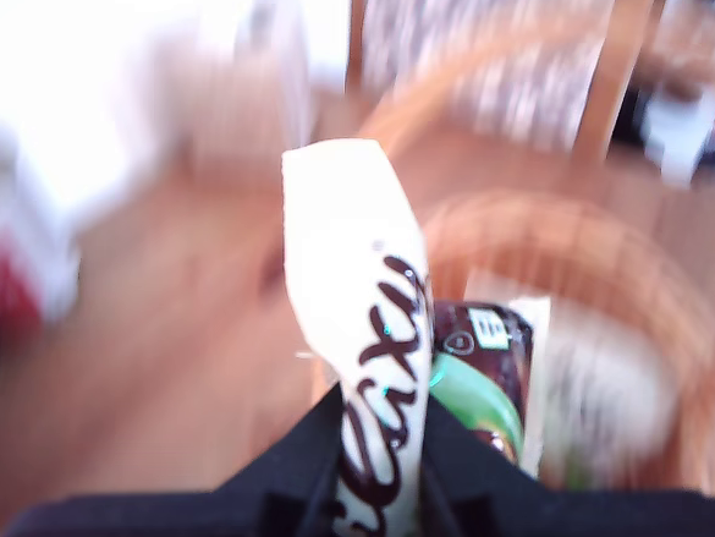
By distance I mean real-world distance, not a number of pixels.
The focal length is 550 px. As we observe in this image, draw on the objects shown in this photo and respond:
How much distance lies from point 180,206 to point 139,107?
11.7 centimetres

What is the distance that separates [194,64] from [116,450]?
0.35 metres

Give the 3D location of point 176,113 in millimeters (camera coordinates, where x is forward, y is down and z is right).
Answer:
(565, -158, -184)

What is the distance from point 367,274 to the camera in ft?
0.29

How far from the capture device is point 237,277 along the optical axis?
46.7cm

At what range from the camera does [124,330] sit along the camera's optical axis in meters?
0.43

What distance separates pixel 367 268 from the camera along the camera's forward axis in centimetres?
8.9

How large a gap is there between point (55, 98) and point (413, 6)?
38.2 cm

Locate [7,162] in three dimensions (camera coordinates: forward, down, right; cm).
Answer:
(40.1, -7.7, -25.2)

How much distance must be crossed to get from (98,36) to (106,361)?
294 millimetres

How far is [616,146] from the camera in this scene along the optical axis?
0.56 m

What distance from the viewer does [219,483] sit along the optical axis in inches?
13.50

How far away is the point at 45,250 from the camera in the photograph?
1.454ft

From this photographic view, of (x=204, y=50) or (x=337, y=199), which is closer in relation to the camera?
(x=337, y=199)

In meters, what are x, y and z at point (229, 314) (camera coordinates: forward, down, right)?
(0.438, 0.037, -0.102)

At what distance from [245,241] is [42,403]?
0.20 metres

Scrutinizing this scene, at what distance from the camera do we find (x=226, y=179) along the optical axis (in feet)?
1.86

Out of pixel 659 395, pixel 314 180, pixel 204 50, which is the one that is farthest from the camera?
pixel 204 50

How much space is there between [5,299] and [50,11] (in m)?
0.24

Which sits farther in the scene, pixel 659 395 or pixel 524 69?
pixel 524 69

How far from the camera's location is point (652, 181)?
514mm

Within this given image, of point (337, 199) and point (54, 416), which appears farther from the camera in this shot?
point (54, 416)

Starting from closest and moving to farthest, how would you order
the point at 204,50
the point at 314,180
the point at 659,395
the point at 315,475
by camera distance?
1. the point at 315,475
2. the point at 314,180
3. the point at 659,395
4. the point at 204,50
